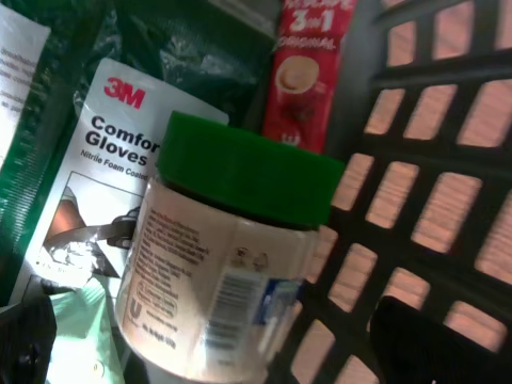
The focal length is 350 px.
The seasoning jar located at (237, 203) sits 10 centimetres from the camera.
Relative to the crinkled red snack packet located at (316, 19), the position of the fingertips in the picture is lower.
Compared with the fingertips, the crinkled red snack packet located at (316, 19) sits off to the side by 5 centimetres right.
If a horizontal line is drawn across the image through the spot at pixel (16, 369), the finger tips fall above it.
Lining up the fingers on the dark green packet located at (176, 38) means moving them 1 centimetre left and 7 centimetres up.
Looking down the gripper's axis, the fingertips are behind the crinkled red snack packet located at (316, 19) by 10 centimetres.
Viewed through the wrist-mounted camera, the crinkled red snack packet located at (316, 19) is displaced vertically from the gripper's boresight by 7 centimetres up.
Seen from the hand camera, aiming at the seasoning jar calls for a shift up.
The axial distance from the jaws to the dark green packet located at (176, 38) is 9 centimetres.
